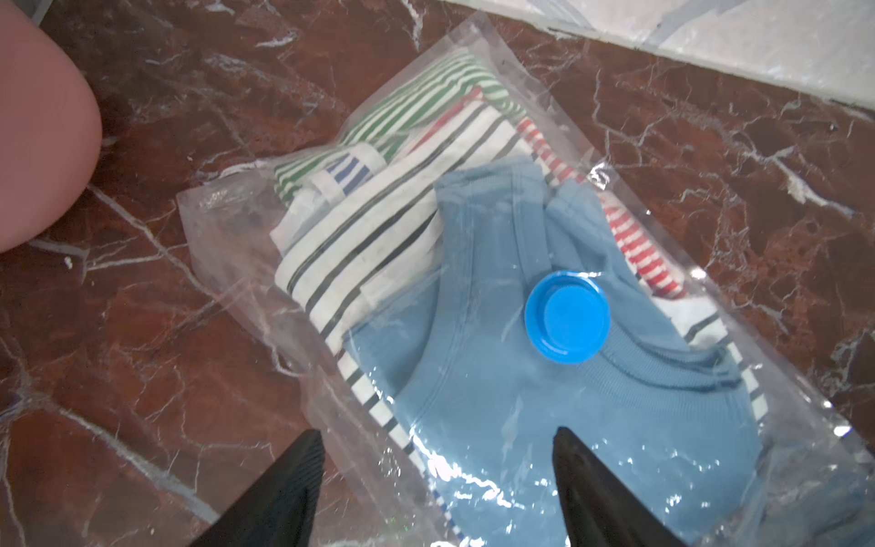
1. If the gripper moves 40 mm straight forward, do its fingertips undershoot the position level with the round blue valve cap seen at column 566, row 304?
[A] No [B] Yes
B
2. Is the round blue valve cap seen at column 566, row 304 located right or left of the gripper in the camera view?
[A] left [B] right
B
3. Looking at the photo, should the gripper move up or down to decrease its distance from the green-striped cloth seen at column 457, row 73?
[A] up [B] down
A
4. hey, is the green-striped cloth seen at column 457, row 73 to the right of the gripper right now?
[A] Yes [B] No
A
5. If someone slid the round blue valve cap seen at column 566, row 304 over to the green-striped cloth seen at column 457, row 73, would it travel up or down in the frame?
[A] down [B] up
B
